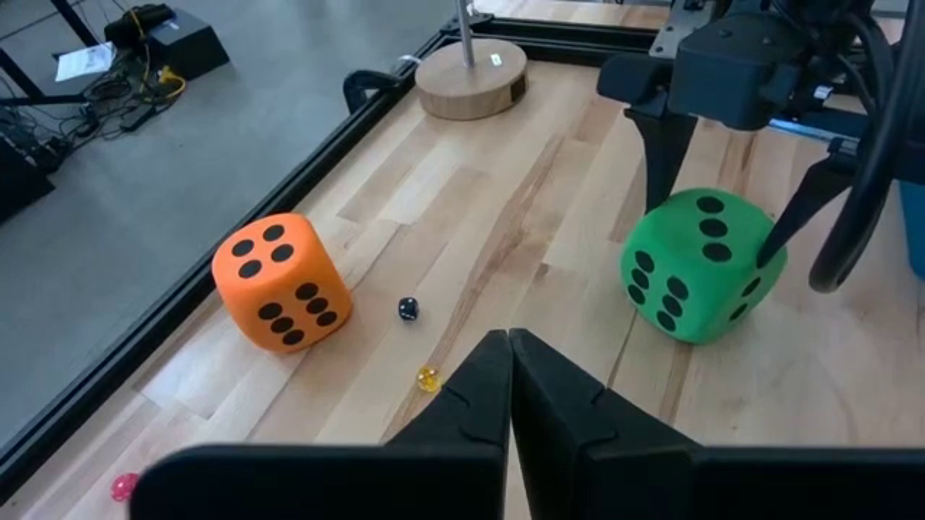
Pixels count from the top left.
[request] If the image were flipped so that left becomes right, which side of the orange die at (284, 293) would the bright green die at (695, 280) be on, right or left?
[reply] left
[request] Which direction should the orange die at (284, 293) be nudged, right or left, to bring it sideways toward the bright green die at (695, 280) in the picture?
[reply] right
